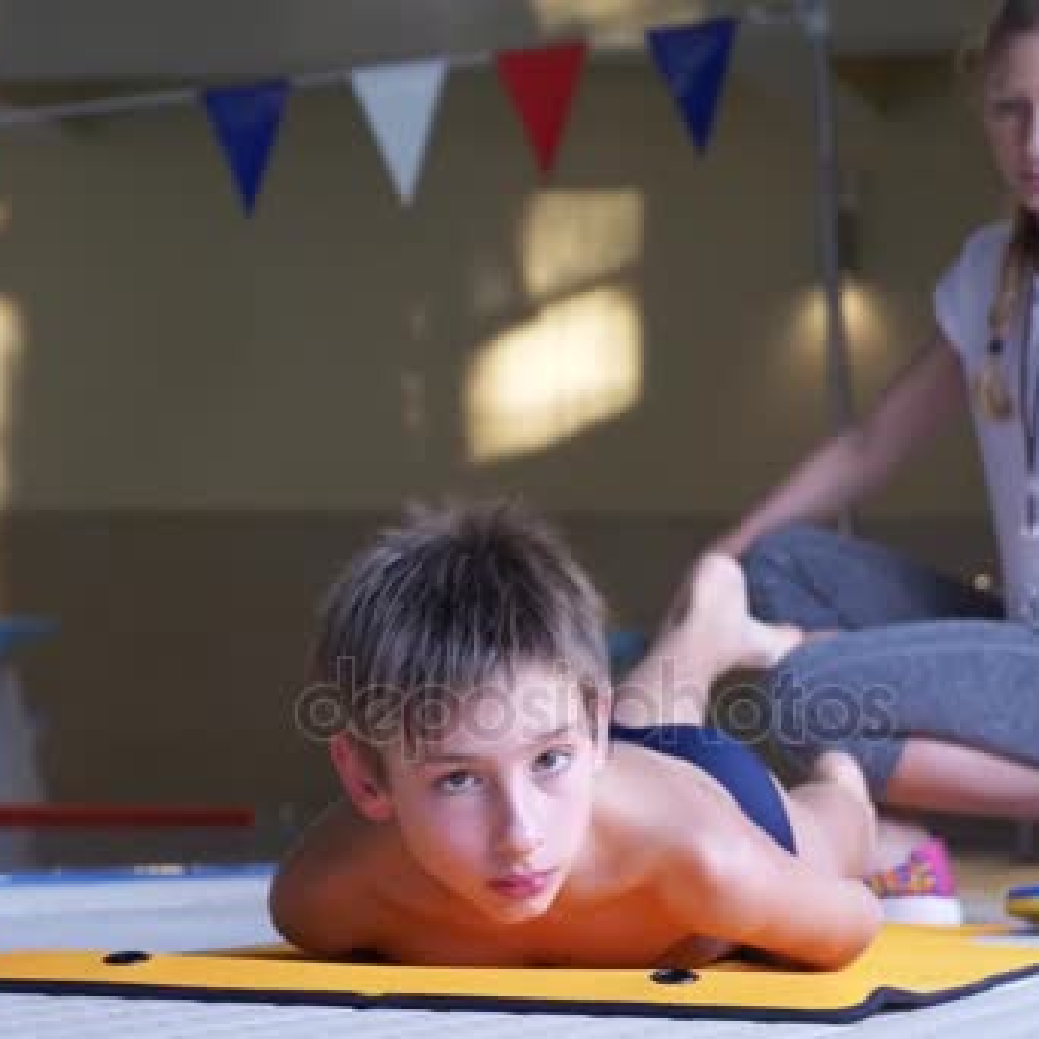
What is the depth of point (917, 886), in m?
2.797
